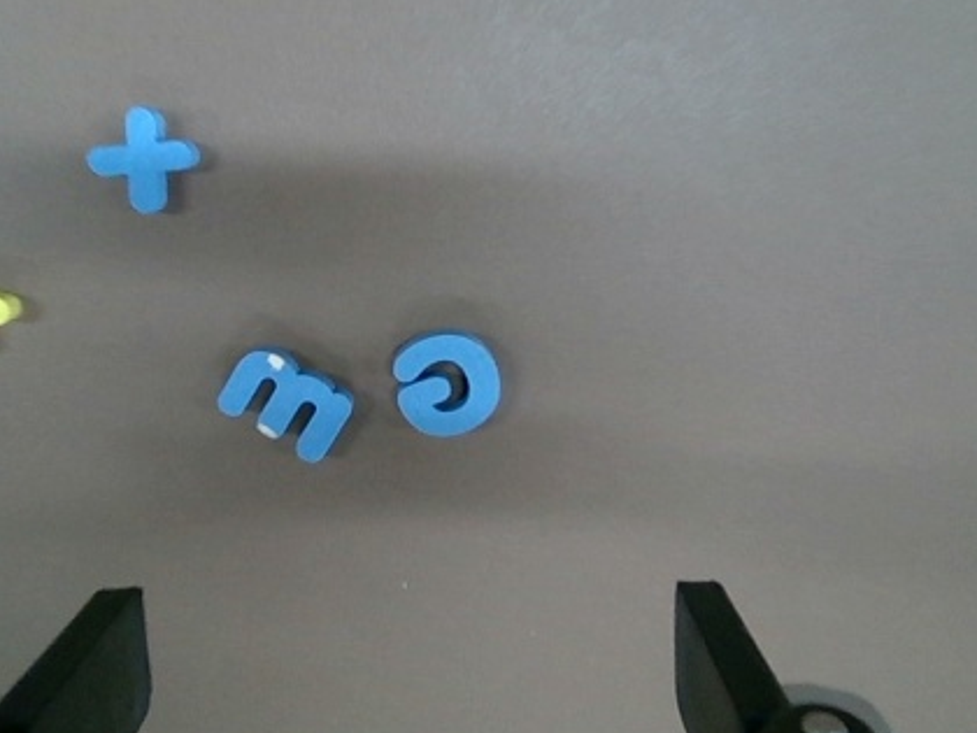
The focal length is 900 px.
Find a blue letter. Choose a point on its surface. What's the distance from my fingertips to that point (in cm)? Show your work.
Where the fingertips would meet: at (411, 606), depth ≈ 16.4 cm
Blue letter: at (266, 366), depth ≈ 26.9 cm
Ahead = object depth − fingertip depth = 26.9 − 16.4 = 10.5 cm
Right of the fingertips ≈ -5.0 cm
Down from the fingertips ≈ -3.3 cm
Distance = √(ahead² + right² + down²) = √(10.5² + (-5.0)² + (-3.3)²) = 12.1 cm
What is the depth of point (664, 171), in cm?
26.4
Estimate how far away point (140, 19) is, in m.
0.256
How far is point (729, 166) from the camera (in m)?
0.264
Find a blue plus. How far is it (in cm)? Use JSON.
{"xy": [147, 157], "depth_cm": 25.7}
